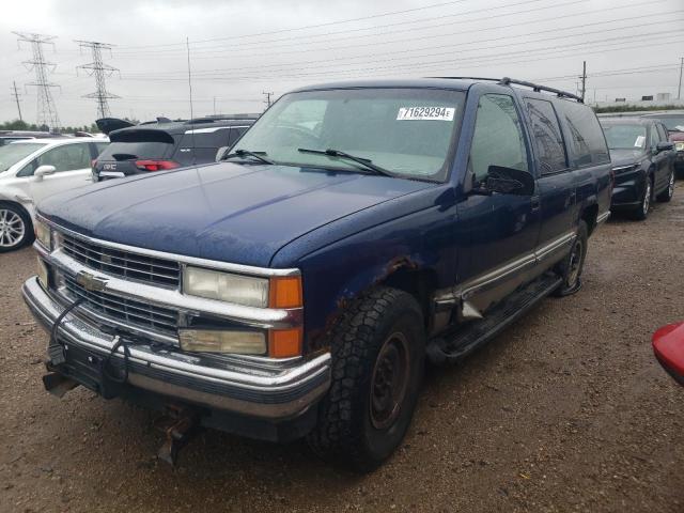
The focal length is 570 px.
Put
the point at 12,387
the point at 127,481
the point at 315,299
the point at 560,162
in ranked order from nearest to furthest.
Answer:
1. the point at 315,299
2. the point at 127,481
3. the point at 12,387
4. the point at 560,162

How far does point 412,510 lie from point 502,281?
1.77 meters

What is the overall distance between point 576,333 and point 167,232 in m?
3.62

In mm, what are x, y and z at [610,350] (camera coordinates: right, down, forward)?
(2048, 713, 4352)

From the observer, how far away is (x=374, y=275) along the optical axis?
8.36 feet

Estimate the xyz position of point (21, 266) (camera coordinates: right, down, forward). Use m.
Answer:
(-3.95, 0.13, 7.04)

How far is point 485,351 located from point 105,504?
2829 millimetres

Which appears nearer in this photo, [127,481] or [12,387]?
[127,481]

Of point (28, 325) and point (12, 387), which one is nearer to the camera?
point (12, 387)

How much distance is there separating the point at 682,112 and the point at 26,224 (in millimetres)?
17897

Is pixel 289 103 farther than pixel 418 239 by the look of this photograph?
Yes

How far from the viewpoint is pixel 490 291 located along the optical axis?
12.1ft

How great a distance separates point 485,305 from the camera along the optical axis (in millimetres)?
3742

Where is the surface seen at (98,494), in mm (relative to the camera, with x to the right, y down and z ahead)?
(-1119, 1095, 2629)

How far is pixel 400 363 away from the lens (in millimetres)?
2918

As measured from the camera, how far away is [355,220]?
2488 millimetres

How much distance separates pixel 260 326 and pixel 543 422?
1976 millimetres

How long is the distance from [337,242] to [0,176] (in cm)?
756

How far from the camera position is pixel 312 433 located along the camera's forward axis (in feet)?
8.36

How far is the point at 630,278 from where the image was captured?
20.9 ft

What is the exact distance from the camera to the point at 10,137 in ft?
50.1

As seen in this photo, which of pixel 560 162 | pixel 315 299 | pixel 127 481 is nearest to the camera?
pixel 315 299

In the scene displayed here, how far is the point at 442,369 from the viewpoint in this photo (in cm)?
399
